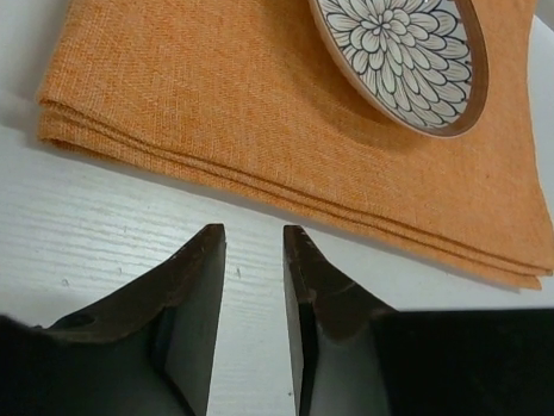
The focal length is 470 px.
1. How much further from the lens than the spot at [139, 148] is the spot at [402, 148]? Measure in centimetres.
13.0 centimeters
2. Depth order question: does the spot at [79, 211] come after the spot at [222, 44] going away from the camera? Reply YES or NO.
NO
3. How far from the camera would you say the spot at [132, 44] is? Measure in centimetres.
22.2 centimeters
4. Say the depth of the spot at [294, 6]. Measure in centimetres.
31.7 centimeters
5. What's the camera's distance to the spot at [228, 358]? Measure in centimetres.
24.3 centimeters
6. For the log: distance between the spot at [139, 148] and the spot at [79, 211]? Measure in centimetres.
4.0 centimeters
